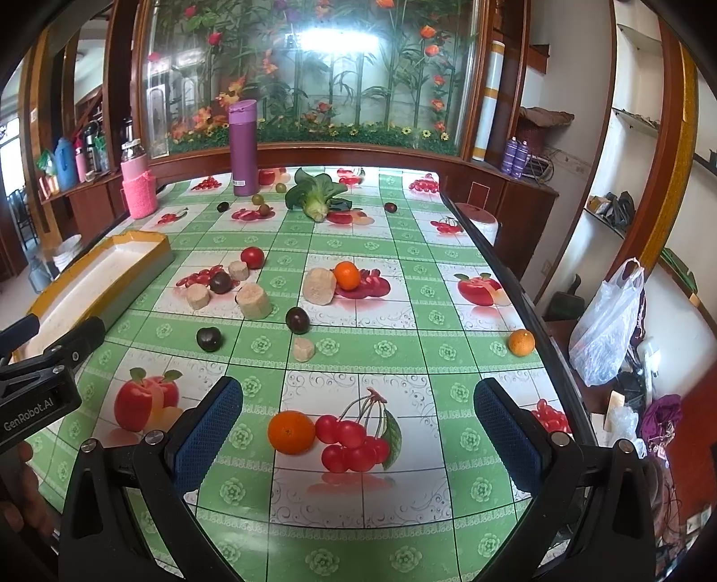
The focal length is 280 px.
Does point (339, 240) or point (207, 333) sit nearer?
point (207, 333)

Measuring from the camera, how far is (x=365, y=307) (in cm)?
32.1

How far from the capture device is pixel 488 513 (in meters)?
0.149

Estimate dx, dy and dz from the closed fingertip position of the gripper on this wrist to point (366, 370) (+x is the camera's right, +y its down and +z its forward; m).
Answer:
(0.008, 0.031, 0.125)

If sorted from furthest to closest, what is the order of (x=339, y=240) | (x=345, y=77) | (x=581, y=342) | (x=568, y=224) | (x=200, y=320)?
(x=568, y=224) > (x=345, y=77) > (x=581, y=342) > (x=339, y=240) > (x=200, y=320)

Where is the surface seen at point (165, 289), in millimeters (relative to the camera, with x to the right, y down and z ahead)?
(-259, -12, 309)

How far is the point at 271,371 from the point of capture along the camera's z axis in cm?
24.1

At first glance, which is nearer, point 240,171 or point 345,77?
point 240,171

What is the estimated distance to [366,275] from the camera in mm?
370

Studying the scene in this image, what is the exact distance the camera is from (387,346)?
0.280 m

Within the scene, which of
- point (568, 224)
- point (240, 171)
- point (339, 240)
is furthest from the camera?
point (568, 224)

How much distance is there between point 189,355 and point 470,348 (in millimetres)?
300

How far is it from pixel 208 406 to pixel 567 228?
1.698 meters

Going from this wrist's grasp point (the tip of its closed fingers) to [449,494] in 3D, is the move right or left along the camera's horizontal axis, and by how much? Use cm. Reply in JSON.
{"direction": "right", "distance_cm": 7.2}

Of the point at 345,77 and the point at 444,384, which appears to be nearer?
the point at 444,384

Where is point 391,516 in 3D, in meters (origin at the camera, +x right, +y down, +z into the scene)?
(0.026, 0.158, 0.153)

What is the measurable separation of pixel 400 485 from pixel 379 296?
22.0 centimetres

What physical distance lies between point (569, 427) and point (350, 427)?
0.765 feet

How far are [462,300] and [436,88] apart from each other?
1.357 m

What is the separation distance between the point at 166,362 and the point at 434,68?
159.8 centimetres

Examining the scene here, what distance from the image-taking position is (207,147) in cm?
112.7

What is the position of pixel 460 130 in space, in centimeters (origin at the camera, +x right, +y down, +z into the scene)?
(56.4, -90.7, 120.6)

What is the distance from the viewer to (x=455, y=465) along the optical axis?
0.185 metres

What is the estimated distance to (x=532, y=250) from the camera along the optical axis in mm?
1476

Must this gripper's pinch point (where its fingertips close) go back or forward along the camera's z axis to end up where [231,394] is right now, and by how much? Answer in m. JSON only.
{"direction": "back", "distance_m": 0.033}

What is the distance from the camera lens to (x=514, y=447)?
68mm

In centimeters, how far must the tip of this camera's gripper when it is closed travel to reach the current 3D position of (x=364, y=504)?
11.8
